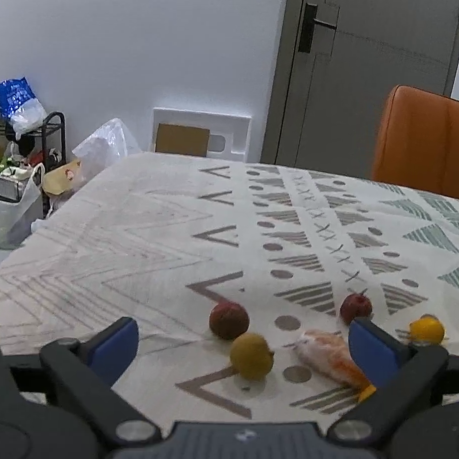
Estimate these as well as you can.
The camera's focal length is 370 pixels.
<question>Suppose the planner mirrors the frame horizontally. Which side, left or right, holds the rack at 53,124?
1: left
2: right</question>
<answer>2</answer>
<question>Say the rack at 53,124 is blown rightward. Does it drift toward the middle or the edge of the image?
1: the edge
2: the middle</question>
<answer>2</answer>
